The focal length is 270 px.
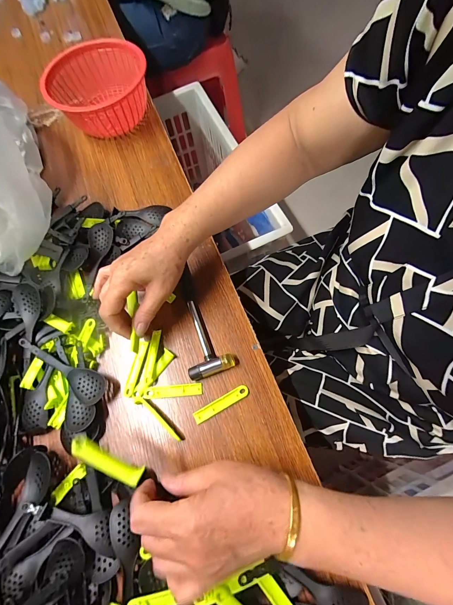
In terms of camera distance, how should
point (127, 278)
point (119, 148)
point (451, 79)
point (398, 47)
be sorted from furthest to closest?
point (119, 148) → point (127, 278) → point (398, 47) → point (451, 79)

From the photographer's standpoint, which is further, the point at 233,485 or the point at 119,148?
the point at 119,148

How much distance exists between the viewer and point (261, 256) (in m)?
0.715

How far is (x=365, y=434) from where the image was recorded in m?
0.401

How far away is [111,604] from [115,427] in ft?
0.579

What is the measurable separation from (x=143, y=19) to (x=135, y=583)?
1230 mm

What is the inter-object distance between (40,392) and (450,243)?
0.461 metres

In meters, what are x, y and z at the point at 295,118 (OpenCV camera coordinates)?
(0.081, -0.216, 0.327)

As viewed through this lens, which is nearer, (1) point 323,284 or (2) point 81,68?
(1) point 323,284

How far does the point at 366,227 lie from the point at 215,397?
0.862ft

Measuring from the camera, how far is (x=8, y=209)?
34.2 centimetres

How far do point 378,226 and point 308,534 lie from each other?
268mm

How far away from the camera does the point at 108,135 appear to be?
528 millimetres

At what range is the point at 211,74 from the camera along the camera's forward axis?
40.29 inches

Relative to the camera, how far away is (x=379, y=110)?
9.41 inches

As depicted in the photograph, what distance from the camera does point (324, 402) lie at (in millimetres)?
396

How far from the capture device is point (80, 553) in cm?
29.4

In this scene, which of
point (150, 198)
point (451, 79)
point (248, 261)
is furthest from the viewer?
point (248, 261)

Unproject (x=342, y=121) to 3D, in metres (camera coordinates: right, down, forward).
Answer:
(0.121, -0.187, 0.288)

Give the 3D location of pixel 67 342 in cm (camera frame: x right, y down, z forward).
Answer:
(-22.4, 5.8, 39.0)

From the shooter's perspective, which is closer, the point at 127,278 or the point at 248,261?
the point at 127,278

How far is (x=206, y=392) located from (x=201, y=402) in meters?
0.013

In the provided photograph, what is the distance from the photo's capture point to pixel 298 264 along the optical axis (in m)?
0.495
